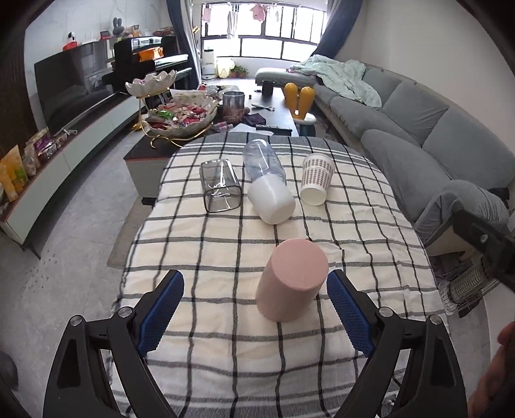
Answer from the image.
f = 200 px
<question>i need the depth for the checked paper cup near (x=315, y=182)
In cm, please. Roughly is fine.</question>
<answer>35 cm.</answer>
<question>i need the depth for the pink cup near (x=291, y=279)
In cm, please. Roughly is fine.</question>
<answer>17 cm.</answer>
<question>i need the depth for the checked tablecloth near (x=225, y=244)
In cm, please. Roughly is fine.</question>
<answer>31 cm.</answer>
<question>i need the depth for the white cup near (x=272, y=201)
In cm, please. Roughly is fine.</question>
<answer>31 cm.</answer>
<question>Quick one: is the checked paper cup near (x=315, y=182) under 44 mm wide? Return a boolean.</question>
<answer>False</answer>
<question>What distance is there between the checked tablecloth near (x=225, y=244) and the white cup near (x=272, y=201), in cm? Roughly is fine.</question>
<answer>10 cm.</answer>
